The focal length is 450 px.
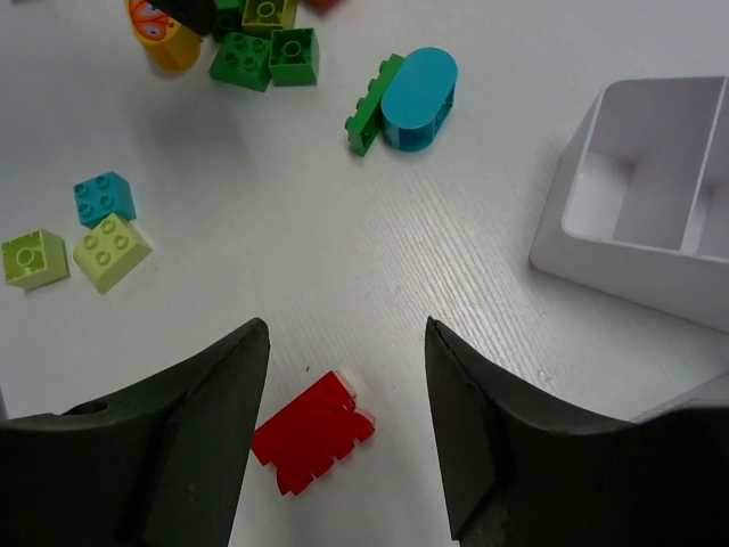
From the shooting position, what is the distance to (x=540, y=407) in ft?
0.257

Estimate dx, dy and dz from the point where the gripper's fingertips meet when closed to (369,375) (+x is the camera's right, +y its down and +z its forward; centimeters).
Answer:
(0.9, 4.4, 13.6)

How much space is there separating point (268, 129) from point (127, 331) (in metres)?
0.177

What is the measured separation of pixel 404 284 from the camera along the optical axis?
0.296 meters

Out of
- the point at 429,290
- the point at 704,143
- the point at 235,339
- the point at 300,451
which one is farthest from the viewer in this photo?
the point at 429,290

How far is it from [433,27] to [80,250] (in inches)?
11.99

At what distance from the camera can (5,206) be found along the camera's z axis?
0.343 metres

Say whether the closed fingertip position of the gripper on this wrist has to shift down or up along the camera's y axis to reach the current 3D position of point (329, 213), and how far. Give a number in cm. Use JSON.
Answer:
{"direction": "up", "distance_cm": 6.3}

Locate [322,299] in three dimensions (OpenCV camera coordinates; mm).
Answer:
(-28, 13, 300)

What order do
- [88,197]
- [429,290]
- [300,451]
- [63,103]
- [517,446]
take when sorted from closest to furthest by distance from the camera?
[517,446], [300,451], [429,290], [88,197], [63,103]

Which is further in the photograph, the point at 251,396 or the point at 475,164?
the point at 475,164

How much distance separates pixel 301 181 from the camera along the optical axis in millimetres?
321

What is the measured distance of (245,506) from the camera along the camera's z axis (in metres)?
0.276

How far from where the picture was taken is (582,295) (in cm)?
28.2

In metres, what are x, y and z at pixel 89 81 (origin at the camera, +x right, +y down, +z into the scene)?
(-0.225, -0.163, 0.361)

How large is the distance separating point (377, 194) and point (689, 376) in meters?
0.226

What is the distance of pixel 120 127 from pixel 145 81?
43 mm

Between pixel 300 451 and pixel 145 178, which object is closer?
pixel 300 451

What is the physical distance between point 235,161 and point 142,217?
8.0cm

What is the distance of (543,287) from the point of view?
0.286 m

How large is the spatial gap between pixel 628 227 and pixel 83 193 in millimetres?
362

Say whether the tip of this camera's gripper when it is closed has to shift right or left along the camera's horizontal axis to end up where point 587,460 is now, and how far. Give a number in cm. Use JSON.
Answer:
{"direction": "right", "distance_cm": 3.0}

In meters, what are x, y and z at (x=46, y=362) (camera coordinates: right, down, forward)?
(-0.225, 0.058, 0.311)

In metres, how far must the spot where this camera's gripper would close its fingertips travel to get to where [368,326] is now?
0.144

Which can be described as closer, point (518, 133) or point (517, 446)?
point (517, 446)

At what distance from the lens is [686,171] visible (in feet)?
0.703

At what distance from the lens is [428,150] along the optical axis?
1.034 feet
